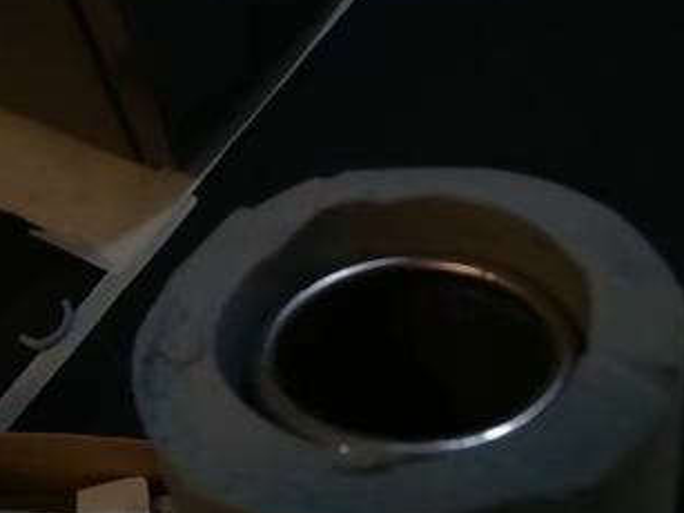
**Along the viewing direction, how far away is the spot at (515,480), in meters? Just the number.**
0.070

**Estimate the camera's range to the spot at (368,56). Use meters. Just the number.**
1.053

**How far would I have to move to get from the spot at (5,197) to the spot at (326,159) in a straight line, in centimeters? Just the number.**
36.1

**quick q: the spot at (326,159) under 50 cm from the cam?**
No.

